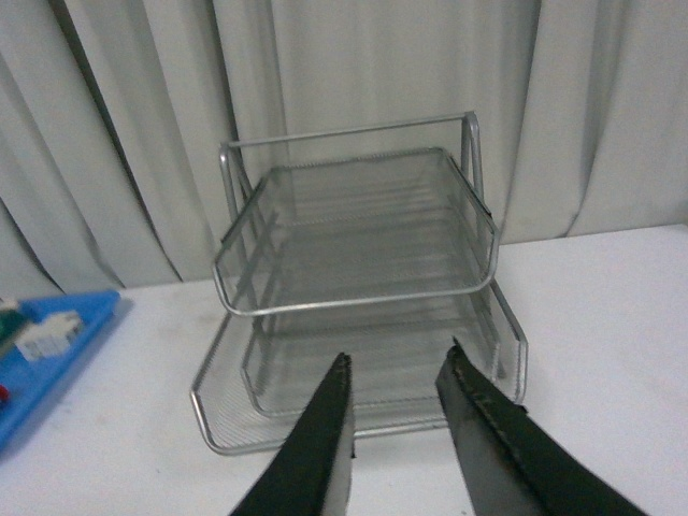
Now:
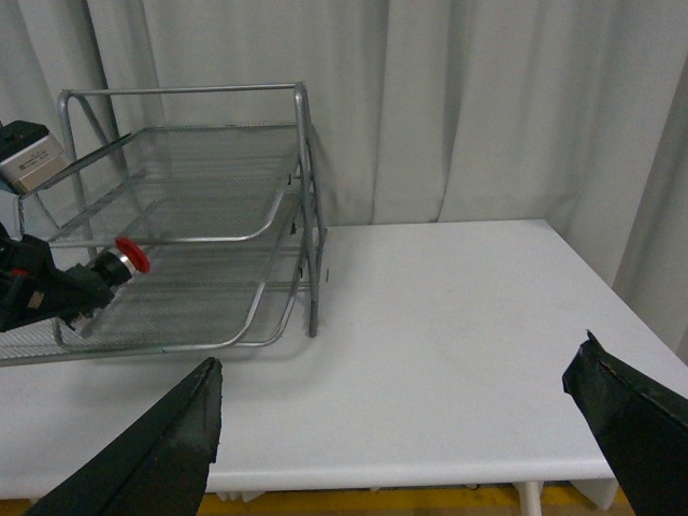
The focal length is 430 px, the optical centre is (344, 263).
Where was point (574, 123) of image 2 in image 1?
[595, 133]
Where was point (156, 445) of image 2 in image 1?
on the gripper
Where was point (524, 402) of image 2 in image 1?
hidden
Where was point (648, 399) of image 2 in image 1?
on the gripper
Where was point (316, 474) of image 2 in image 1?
out of view
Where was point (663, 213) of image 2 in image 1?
out of view
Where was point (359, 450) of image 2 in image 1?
out of view
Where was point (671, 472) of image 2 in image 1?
on the gripper
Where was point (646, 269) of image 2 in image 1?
out of view
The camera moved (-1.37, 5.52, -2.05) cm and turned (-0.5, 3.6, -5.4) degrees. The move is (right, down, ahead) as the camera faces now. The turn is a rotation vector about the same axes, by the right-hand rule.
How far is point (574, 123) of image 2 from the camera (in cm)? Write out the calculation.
Match in image 1: (595, 133)
Lens distortion: small
With the camera's turn undone = (595, 133) rotated by (0.5, -3.6, 5.4) degrees = (571, 156)
Shift in y = 156 - 123 = 33 px
Pixels from centre = 156 - 263 = -107 px
Depth = (focal length * move down - pixels from centre * move ahead) / shift = (430 * 5.52 - (-107) * (-2.05)) / 33 = (2373.6 - 219.35) / 33 = 2154.25 / 33 = 65.3 cm
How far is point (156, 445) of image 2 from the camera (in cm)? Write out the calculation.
Match in image 1: it moves with the camera, so can't triangulate
Estimated depth: about 7.1 cm
